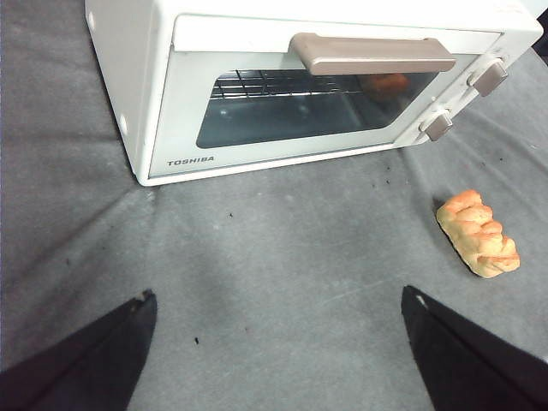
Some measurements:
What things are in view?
Toaster oven, bread, grey cloth, gripper fingers
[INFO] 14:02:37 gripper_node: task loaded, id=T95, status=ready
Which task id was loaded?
The task id loaded was T95.
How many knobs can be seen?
Two knobs can be seen.
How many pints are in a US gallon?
There are 8 pints in a US gallon.
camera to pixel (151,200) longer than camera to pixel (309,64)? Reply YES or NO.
YES
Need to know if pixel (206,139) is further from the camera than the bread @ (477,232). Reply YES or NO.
NO
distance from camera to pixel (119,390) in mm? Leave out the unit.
100
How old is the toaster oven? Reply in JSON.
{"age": null, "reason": "can't tell from the photo"}
